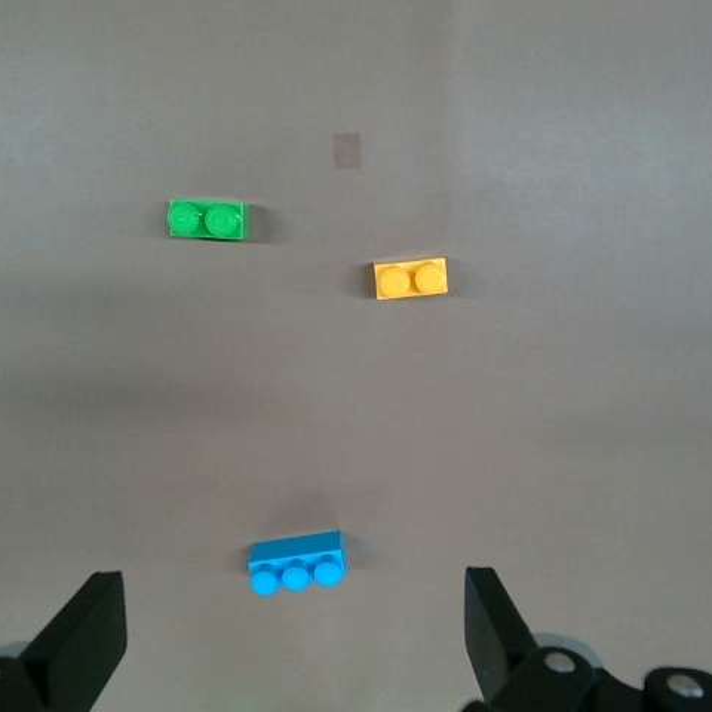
Operator: Measured only along the gripper's pointing direction, how far away from the fingertips is the small orange-yellow two-stud plastic brick at (416, 278)? In centimetres, please. A rough figure will do. Don't use digits.
Robot: Thirty-four centimetres.
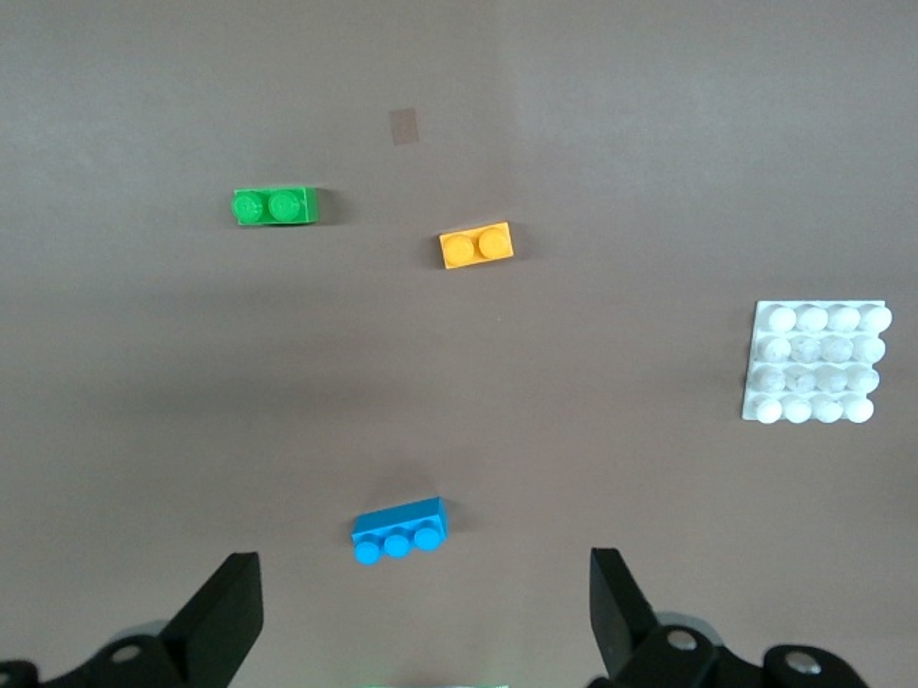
Operator: Measured only along the gripper's pointing direction, how far away from the fingertips is the green brick at (284, 204)? In centimetres, please. A rough figure will do. Don't use digits.
Robot: Thirty-two centimetres.
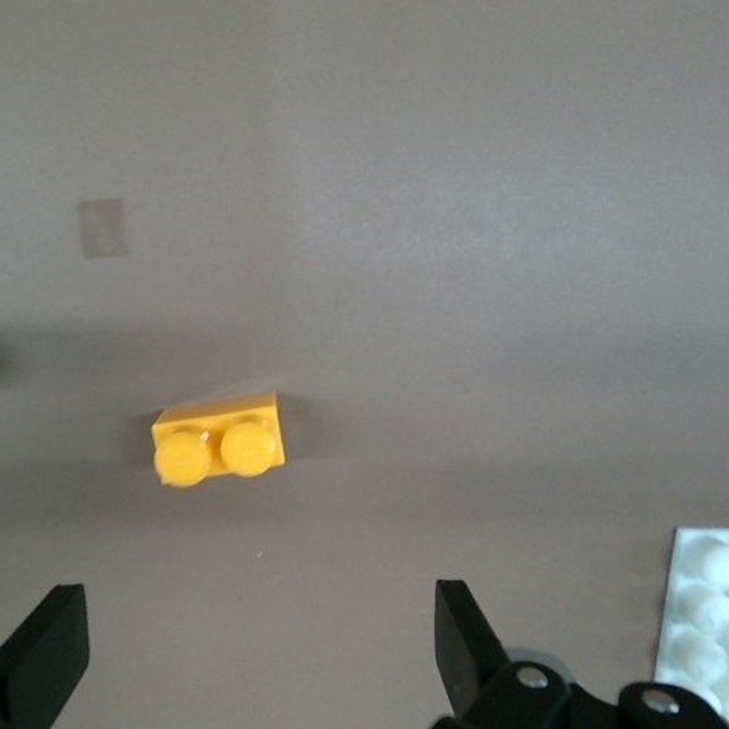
Operator: Measured only along the gripper's pointing direction, how far away from the fingertips is the yellow block? In centimetres, please. A rough figure will do. Don't use digits.
Robot: Twelve centimetres.
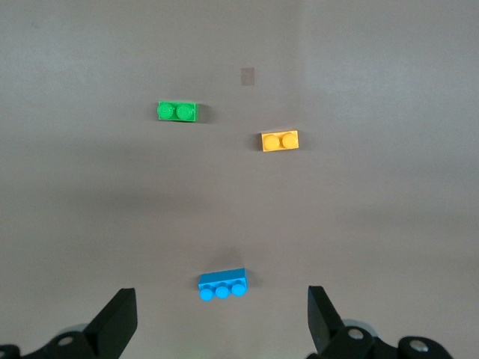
Operator: Measured only along the gripper's pointing direction, how far away from the fingertips is the small orange-yellow two-stud plastic brick at (275, 141)? In centimetres, please. A rough figure will do. Don't use digits.
Robot: Thirty-four centimetres.
